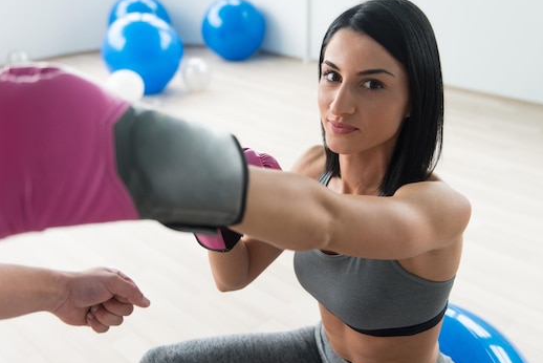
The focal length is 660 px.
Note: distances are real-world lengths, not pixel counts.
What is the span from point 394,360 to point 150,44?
340cm

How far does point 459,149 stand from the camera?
11.5ft

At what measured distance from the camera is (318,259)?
1260 mm

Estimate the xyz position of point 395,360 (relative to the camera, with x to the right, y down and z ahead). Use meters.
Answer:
(0.24, 0.34, 1.25)

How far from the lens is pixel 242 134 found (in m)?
3.73

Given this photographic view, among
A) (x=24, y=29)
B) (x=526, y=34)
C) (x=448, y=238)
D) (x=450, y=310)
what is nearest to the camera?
(x=448, y=238)

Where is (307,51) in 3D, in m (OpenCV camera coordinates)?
(0.29, -1.03, 5.23)

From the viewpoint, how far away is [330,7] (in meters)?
4.94

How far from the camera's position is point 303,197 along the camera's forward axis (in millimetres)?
695

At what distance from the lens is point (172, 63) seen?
4.43 meters

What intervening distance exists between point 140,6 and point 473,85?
2.59 m

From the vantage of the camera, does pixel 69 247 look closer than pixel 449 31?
Yes

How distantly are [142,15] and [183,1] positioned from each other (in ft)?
4.33

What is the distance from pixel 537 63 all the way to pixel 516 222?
5.48 feet

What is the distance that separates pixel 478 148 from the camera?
11.5 feet

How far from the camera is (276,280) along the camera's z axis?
8.05 feet

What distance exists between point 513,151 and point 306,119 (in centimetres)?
121

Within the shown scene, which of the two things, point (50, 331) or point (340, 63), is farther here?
point (50, 331)

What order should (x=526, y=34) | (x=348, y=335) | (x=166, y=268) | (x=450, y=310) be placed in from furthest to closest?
1. (x=526, y=34)
2. (x=166, y=268)
3. (x=450, y=310)
4. (x=348, y=335)

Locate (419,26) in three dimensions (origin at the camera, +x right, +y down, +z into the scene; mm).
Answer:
(251, -262, 1106)

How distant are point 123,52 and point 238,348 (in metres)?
3.22

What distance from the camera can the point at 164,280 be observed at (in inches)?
97.6

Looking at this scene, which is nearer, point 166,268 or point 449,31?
point 166,268
